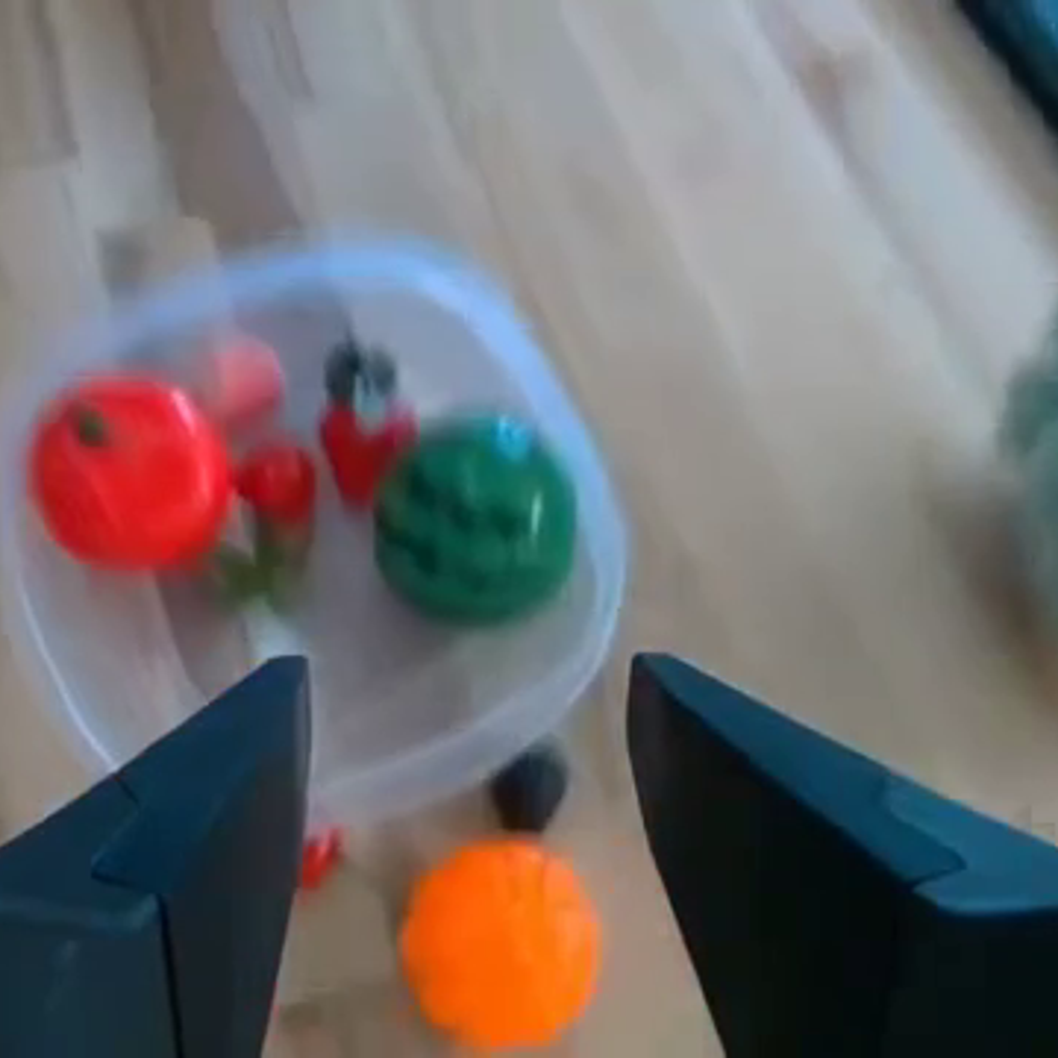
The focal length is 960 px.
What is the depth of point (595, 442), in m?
0.347
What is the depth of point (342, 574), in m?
0.316
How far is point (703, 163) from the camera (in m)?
0.406
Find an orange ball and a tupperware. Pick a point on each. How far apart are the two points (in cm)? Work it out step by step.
Orange ball: at (504, 938), depth ≈ 24.3 cm
Tupperware: at (565, 692), depth ≈ 30.3 cm
Difference across the image ≈ 5.9 cm
Depth difference = 30.3 - 24.3 = 6.0 cm
Distance = √(difference across the image² + depth difference²) = √(5.9² + 6.0²) = 8.4 cm
